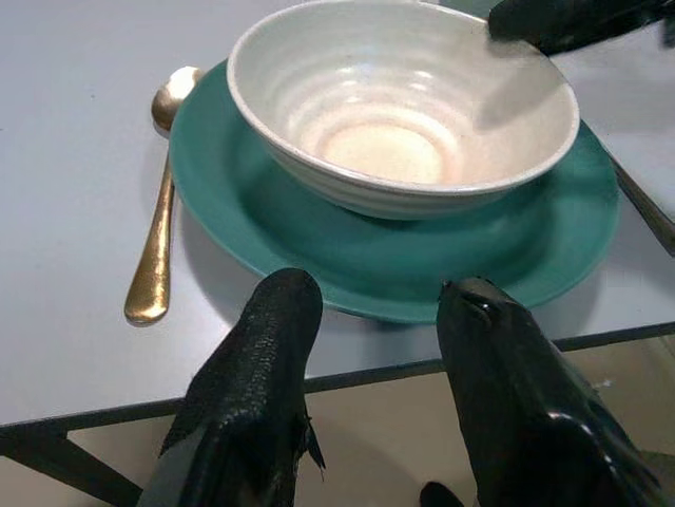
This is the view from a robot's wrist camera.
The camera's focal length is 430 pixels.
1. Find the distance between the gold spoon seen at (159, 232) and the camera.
Approximately 19.4 cm.
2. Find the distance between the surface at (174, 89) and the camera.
Approximately 23.9 cm.
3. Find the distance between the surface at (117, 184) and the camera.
Approximately 21.6 cm.
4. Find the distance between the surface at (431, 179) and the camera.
Approximately 22.0 cm.
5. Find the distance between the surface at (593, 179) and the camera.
Approximately 21.1 cm.
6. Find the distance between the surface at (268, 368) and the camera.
Approximately 6.4 cm.
